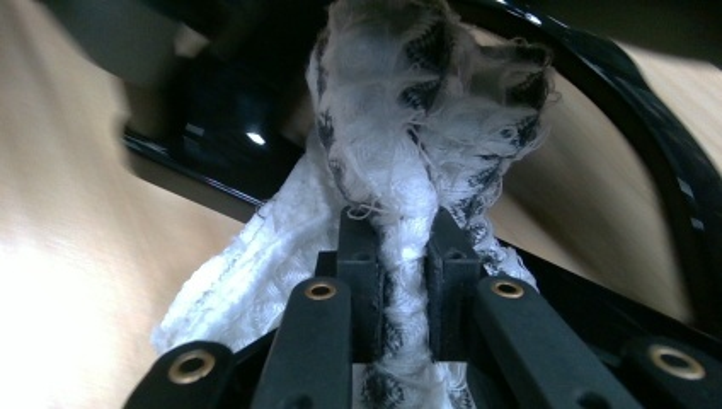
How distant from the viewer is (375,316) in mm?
74

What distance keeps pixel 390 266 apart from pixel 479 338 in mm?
23

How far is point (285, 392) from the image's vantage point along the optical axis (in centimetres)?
4.7

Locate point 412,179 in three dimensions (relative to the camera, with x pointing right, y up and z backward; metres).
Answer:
(0.012, 0.005, -0.082)

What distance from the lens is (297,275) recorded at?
0.093m

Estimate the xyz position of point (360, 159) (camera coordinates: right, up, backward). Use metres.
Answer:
(0.000, 0.010, -0.083)

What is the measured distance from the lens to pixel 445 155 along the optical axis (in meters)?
0.092

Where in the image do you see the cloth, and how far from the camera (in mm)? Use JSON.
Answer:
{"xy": [401, 247], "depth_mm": 81}

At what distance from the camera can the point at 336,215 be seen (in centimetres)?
9.6

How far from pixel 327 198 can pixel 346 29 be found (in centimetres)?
4.0

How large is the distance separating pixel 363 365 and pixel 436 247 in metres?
0.030

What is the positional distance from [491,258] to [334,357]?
64 millimetres

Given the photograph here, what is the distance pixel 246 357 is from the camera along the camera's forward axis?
0.201 feet

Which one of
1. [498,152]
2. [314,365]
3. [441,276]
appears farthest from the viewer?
[498,152]

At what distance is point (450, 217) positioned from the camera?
3.51 inches

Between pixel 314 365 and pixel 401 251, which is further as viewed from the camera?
pixel 401 251

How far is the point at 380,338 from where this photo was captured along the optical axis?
0.079 metres

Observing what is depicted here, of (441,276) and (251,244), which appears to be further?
(251,244)
